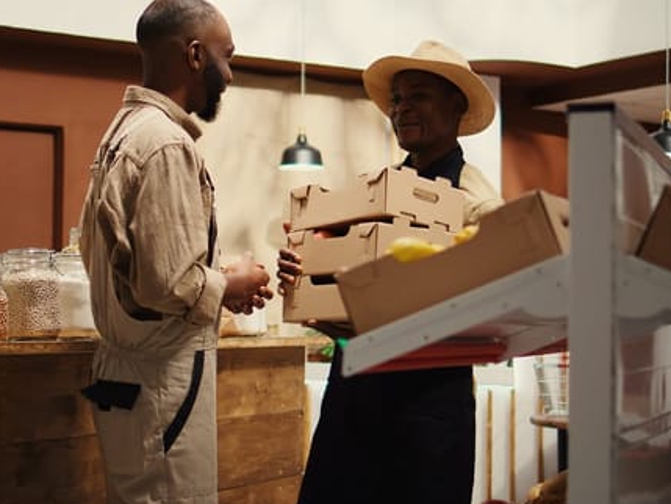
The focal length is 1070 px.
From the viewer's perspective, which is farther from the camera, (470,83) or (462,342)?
(470,83)

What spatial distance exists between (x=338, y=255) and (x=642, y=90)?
6618 millimetres

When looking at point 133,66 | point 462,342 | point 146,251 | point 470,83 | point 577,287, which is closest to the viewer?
point 577,287

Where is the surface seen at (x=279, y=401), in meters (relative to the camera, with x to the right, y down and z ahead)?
(-0.17, 0.44, 3.16)

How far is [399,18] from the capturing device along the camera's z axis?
7753mm

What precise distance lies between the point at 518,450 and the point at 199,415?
275 cm

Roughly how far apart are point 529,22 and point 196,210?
20.5 feet

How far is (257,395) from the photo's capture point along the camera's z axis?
10.1 ft

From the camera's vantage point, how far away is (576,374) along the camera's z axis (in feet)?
3.96

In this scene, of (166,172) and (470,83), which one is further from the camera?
(470,83)

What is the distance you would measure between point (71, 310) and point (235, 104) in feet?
16.1

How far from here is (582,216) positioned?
46.8 inches

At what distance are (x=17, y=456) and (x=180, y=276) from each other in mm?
757

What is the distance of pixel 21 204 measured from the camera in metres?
6.53

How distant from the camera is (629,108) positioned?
9.17m

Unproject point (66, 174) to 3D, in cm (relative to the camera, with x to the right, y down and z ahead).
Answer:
(-168, -49, 663)

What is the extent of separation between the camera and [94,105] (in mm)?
6771

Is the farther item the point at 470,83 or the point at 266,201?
the point at 266,201

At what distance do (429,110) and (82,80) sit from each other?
456 centimetres

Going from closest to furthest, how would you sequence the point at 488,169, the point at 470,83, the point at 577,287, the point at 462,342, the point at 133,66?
1. the point at 577,287
2. the point at 462,342
3. the point at 470,83
4. the point at 133,66
5. the point at 488,169

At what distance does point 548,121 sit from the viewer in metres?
9.34

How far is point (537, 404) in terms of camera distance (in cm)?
471

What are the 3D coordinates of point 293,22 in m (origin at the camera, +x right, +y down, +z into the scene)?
(-0.29, -1.55, 7.25)
